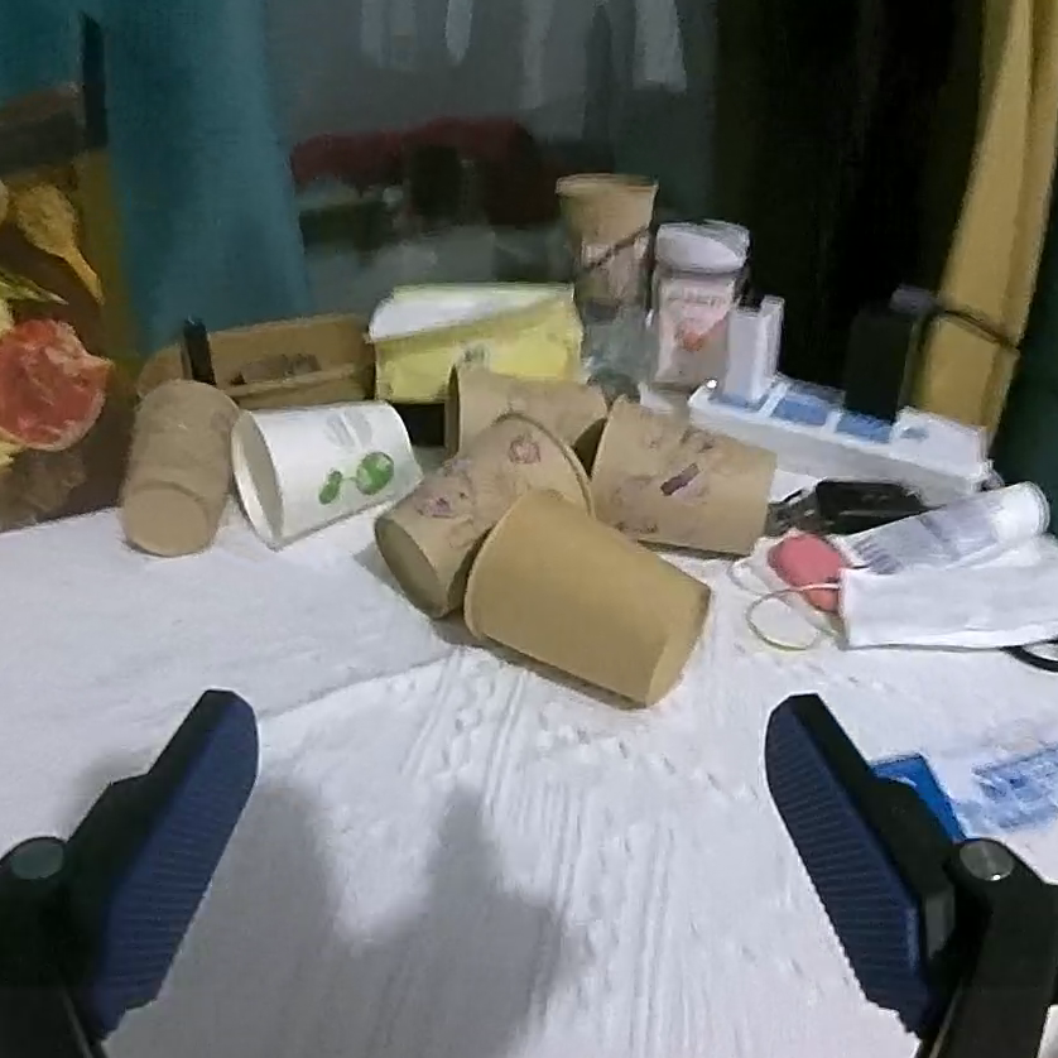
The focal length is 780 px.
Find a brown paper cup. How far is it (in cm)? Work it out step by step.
Pixel: (575, 599)
Endpoints: (554, 666), (617, 533)
Size in pixels = sqrt((617 - 554)^2 + (666 - 533)^2) = 147 px
Actual size: about 6.0 cm
Distance from the camera = focal length * actual size / size in pixels = 780 * 6.0 / 147 = 31.8 cm
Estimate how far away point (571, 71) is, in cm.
105.4
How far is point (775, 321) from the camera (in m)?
0.479
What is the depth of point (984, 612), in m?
0.318
